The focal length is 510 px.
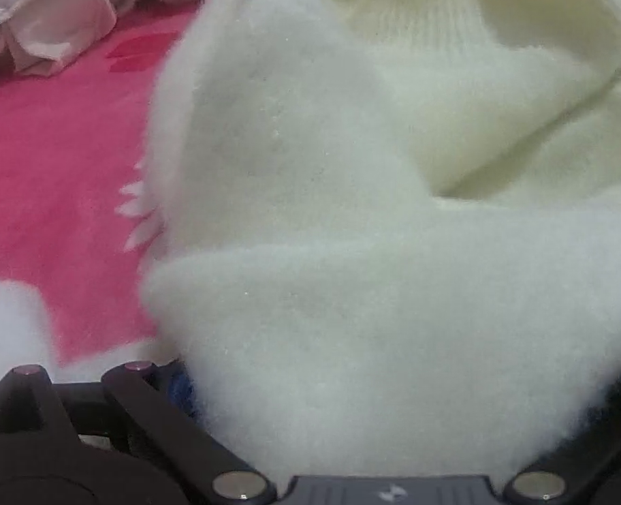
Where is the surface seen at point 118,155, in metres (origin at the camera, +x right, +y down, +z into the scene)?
(-0.089, -0.042, 0.219)

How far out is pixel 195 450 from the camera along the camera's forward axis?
73mm

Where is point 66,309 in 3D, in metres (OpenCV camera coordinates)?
(-0.083, 0.020, 0.156)

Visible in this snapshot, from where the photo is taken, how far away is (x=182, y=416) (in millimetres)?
83

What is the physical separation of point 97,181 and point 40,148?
46 millimetres

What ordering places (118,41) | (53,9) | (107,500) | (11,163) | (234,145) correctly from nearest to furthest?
(107,500), (234,145), (11,163), (53,9), (118,41)

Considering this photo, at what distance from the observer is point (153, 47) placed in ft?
1.03

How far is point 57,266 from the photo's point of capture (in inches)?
6.63

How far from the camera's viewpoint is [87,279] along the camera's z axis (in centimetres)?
16.6

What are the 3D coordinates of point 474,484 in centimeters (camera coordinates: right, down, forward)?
(2.1, 3.1, 6.0)

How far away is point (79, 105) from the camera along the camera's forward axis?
0.819 feet

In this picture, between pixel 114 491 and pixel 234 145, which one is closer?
pixel 114 491

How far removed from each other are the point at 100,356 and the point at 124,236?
52 mm

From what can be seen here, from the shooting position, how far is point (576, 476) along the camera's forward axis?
5.8 centimetres

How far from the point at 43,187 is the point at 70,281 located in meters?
0.06

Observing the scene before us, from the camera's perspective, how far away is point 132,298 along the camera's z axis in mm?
164

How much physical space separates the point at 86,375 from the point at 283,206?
0.08 metres

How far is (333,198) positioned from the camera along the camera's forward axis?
0.366ft

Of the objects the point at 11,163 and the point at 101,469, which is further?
the point at 11,163

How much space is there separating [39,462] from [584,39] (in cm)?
20.0

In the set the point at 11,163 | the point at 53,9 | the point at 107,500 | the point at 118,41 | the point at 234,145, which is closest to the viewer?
the point at 107,500

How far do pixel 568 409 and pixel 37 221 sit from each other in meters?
0.19

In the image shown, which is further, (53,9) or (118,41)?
(118,41)
